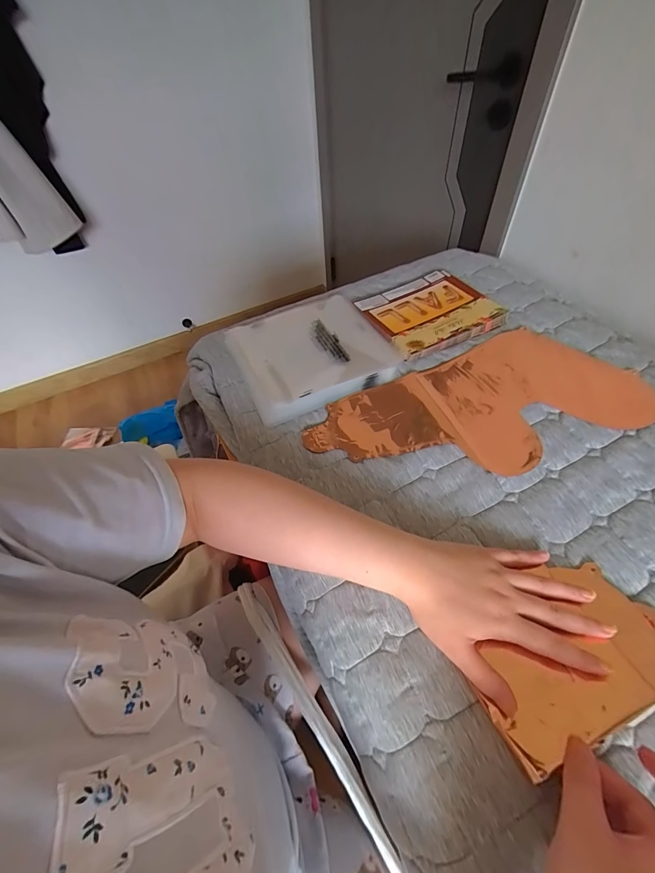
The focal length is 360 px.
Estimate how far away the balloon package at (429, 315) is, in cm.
60.9
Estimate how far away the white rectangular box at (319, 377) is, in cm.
56.7
